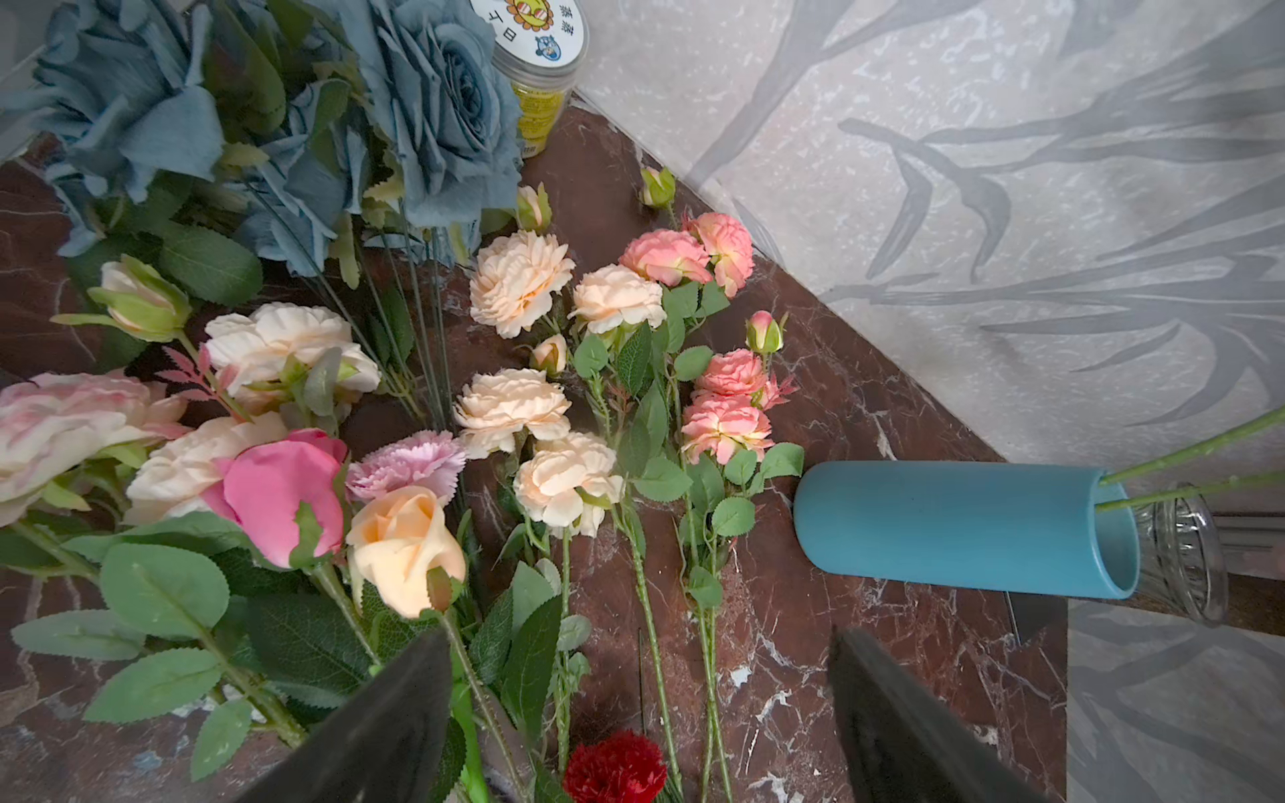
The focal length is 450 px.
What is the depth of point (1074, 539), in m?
0.260
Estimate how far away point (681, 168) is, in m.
0.460
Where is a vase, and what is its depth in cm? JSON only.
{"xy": [970, 525], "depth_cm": 30.4}
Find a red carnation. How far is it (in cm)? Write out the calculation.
Location: (618, 771)
Opposite edges: (567, 766), (665, 766)
Apparent size = 665 - 567 = 98 px
True size ≈ 6.1 cm
Depth = focal length · true size / apparent size = 450 · 6.1 / 98 = 28.0 cm
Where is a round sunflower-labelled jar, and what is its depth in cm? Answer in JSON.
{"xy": [542, 29], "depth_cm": 29.4}
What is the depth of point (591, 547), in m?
0.343
